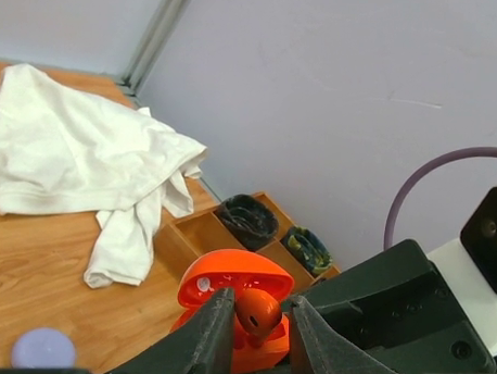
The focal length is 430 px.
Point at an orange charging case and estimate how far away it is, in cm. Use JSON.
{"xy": [229, 267], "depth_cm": 15.1}
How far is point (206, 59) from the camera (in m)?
0.763
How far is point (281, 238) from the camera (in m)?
0.692
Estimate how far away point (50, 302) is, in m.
0.399
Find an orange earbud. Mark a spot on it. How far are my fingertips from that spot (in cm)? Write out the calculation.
Where the fingertips would meet: at (259, 303), depth ≈ 14.9 cm
Orange earbud: at (258, 311), depth ≈ 14.3 cm
Forward = object depth - fingertip depth = 14.3 - 14.9 = -0.6 cm
Right of the fingertips ≈ 0.0 cm
Down from the fingertips ≈ 0.2 cm
Distance = √(forward² + right² + down²) = √((-0.6)² + 0.0² + 0.2²) = 0.6 cm
